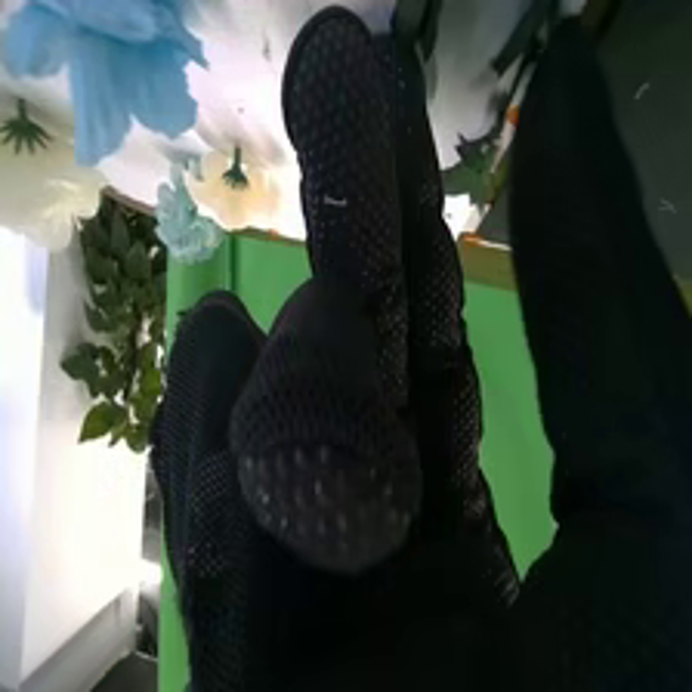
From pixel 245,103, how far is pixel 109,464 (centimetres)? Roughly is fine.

326

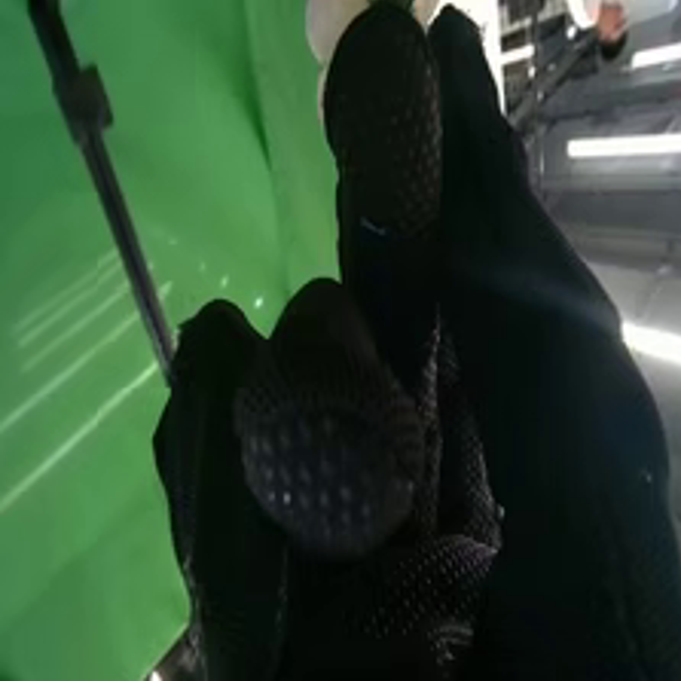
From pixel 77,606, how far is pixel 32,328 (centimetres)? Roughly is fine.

50

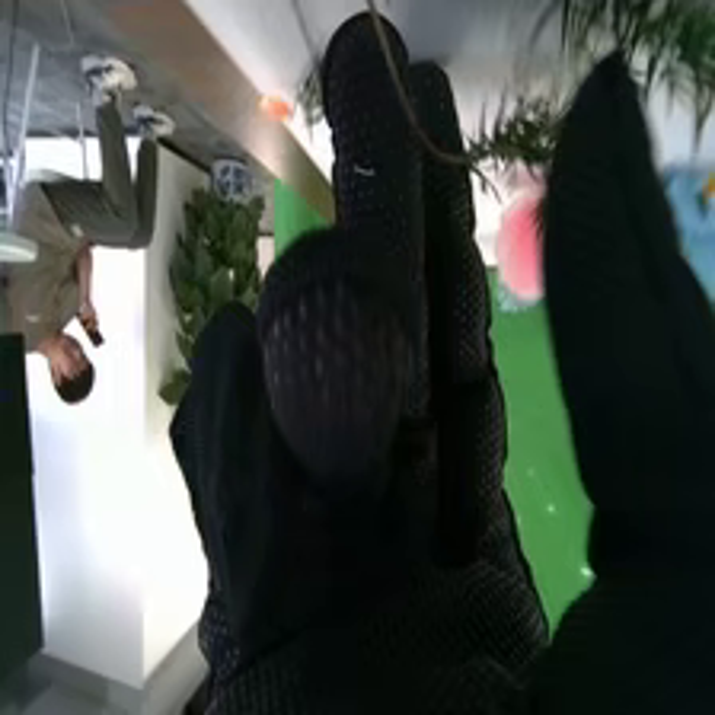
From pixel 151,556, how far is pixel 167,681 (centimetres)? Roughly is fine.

56

